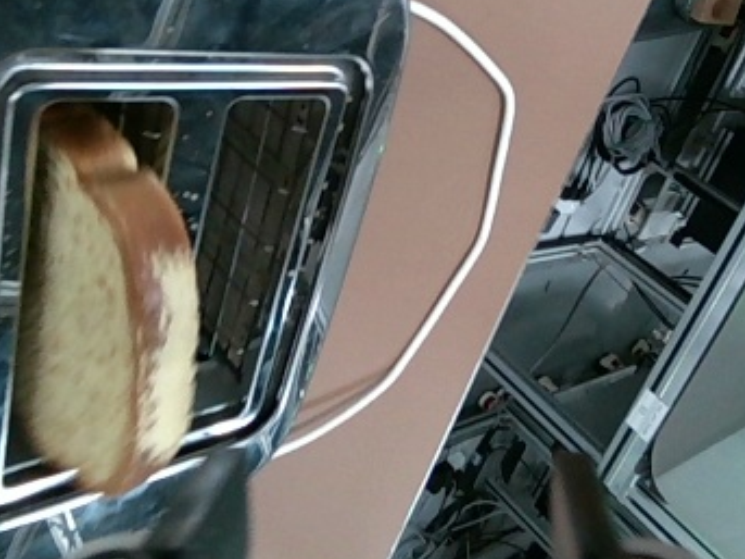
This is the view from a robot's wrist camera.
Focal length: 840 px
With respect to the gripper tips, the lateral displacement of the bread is 8.1 cm to the left.
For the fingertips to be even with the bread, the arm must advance 6.0 cm.
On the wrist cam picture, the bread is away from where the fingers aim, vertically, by 2.2 cm up.
